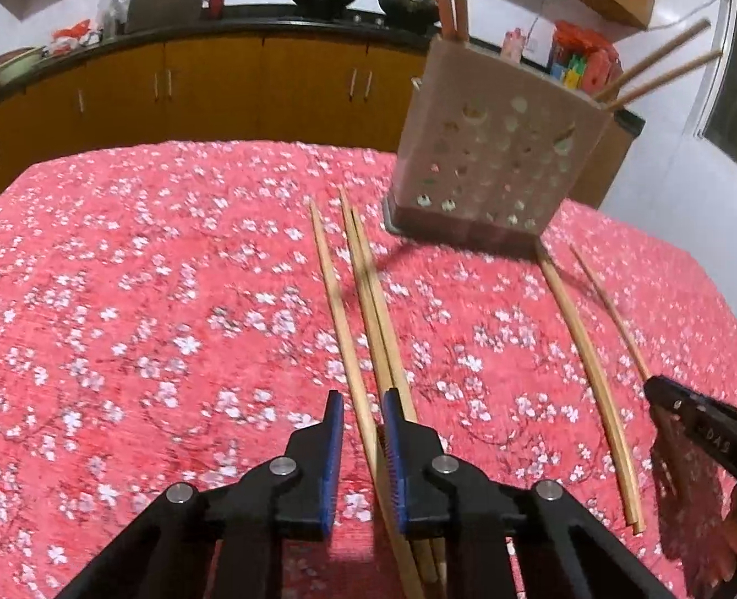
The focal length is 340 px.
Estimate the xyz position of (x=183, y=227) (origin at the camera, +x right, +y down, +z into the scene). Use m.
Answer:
(-0.128, -0.052, 0.207)

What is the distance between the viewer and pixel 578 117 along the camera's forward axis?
0.168 meters

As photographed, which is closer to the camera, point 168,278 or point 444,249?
point 168,278

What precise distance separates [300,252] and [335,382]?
0.094 meters

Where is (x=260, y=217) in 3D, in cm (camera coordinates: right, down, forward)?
(-7.7, -5.9, 22.8)

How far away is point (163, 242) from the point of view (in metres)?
0.194

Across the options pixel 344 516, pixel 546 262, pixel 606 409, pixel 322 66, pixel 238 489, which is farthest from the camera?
pixel 322 66

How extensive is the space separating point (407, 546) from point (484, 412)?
0.253 ft

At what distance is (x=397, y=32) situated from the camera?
3.316 ft

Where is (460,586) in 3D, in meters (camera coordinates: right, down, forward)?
(0.016, 0.050, 0.042)

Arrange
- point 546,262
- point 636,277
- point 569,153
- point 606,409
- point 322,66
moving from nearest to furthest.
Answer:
point 606,409
point 569,153
point 546,262
point 636,277
point 322,66

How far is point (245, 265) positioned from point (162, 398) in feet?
0.310

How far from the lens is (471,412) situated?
15.4 centimetres

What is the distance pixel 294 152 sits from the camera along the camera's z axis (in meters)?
0.311

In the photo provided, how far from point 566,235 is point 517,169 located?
161 millimetres

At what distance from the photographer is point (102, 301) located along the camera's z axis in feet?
0.495

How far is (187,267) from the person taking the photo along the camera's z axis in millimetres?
183

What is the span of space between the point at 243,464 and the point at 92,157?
376 mm

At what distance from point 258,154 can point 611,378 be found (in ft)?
1.154

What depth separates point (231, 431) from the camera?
0.408ft

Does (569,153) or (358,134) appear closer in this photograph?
(569,153)

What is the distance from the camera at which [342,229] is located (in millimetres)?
235

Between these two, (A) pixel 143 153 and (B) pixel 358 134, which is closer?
(A) pixel 143 153
